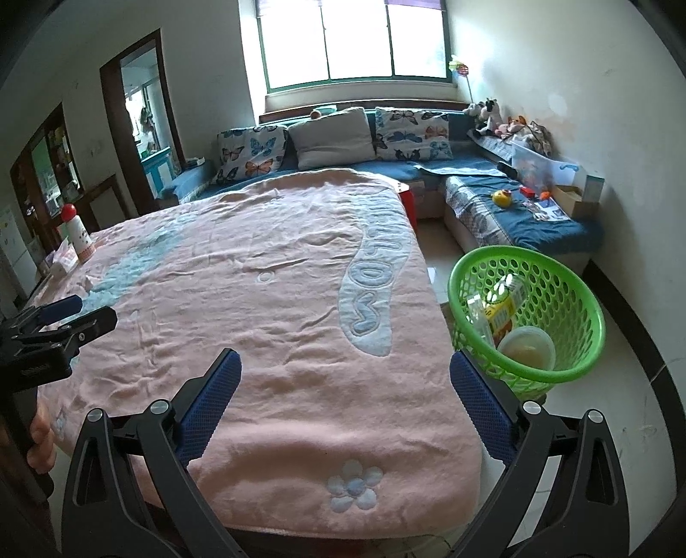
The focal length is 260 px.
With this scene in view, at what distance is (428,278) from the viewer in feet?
1.058

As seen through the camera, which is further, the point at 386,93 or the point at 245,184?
the point at 386,93

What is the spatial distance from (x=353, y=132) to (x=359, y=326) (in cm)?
190.1

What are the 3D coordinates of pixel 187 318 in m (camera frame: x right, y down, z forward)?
(-0.209, 0.055, 0.302)

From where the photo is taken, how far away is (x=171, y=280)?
374mm

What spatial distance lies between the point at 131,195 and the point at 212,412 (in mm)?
3203

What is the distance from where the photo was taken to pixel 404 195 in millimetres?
983

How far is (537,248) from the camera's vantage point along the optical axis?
891mm

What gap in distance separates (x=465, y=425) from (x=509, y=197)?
50.23 inches

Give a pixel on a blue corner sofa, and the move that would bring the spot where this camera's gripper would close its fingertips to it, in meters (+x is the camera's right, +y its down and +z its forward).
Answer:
(429,170), offset (0.545, -0.730, 1.431)

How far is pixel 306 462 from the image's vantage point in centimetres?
16.8

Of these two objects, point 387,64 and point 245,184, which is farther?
point 387,64

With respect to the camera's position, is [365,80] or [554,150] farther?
[365,80]

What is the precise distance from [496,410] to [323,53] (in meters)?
3.124

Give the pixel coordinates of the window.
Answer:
[358, 40]

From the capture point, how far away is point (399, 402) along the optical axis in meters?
0.203

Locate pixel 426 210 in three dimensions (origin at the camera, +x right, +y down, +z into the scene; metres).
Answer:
(0.521, -0.425, 1.599)

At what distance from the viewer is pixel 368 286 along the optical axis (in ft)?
1.057

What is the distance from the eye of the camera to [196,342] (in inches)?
10.67
